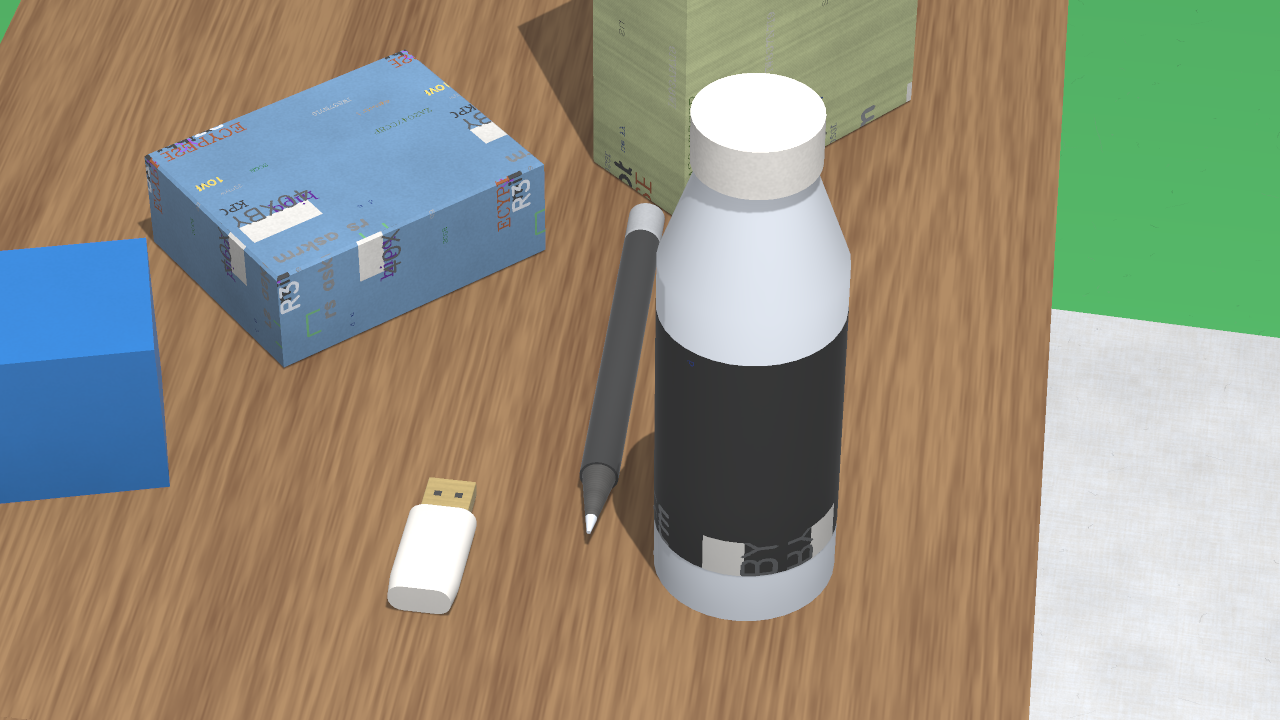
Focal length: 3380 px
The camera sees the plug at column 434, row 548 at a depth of 82 cm.
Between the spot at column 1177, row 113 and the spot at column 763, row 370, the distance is 261 cm.
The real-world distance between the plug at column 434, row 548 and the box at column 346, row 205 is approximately 11 cm.
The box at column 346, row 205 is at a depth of 89 cm.
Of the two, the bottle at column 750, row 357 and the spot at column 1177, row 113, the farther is the spot at column 1177, row 113.
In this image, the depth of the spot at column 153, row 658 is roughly 81 cm.
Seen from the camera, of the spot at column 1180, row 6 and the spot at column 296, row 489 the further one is the spot at column 1180, row 6.
